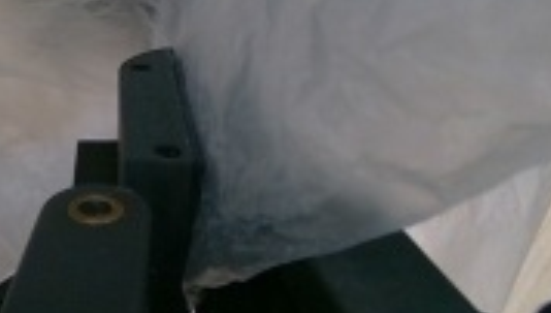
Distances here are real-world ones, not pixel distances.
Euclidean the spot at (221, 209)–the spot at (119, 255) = 23 millimetres
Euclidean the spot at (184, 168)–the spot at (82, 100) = 59 millimetres
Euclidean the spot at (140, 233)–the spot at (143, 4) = 78 millimetres
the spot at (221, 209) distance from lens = 89 millimetres
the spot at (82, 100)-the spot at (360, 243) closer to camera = the spot at (360, 243)
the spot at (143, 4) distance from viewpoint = 136 millimetres
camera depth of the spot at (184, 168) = 84 millimetres
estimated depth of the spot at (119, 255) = 67 millimetres
